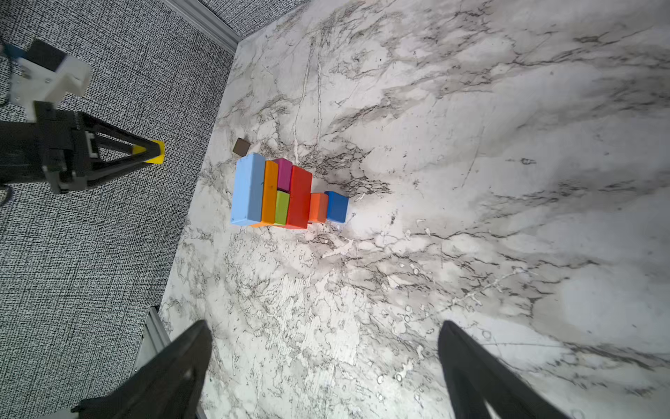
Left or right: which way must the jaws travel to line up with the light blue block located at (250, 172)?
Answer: left
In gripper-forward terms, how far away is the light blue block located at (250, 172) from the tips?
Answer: 14.1 cm
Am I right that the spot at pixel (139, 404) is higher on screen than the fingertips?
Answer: no
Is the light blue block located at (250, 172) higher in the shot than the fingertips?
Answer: yes
